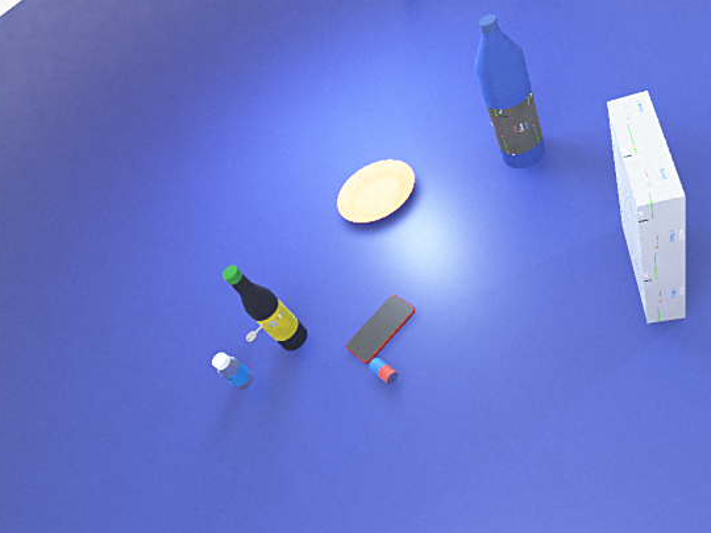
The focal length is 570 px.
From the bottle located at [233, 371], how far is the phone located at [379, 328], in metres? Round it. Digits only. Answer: 0.3
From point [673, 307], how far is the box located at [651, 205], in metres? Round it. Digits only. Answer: 0.2
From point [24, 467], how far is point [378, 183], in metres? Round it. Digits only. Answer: 1.0
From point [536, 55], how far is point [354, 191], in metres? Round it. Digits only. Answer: 0.5
